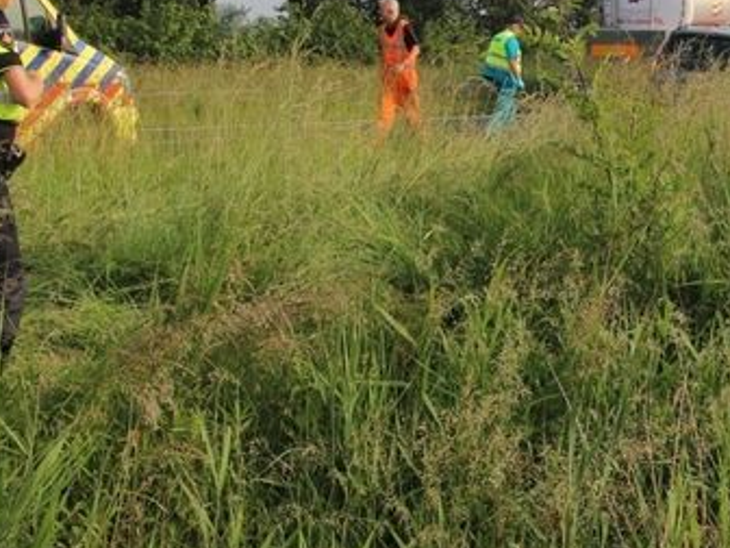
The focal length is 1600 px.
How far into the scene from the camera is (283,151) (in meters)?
8.53

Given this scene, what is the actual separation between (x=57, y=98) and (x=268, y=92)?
2469 mm

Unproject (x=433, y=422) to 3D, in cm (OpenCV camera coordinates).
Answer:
(19, 40, 431)

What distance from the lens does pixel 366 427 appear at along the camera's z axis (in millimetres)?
4255

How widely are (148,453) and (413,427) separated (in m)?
0.71

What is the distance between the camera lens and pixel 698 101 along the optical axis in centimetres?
714

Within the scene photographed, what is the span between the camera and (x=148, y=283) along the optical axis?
21.4 ft

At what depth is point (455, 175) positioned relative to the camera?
734 cm

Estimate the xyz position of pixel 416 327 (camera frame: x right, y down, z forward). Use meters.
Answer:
(0.16, 0.16, 4.81)

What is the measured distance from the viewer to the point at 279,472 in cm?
423

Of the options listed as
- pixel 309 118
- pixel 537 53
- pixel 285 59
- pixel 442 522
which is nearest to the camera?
pixel 442 522

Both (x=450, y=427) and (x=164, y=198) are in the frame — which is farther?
(x=164, y=198)

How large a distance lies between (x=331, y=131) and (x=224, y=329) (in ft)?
15.7

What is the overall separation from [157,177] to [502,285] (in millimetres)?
3801

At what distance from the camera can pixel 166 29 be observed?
16079 millimetres

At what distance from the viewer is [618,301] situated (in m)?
5.02

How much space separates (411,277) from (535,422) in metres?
1.41

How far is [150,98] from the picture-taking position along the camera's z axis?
1124 centimetres

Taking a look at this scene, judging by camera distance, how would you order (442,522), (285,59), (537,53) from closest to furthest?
(442,522), (537,53), (285,59)

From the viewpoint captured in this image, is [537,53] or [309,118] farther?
[309,118]

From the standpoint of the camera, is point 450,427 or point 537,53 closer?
point 450,427

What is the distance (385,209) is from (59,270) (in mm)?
1391

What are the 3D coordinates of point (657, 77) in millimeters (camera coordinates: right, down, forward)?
(1356, -908, 7377)
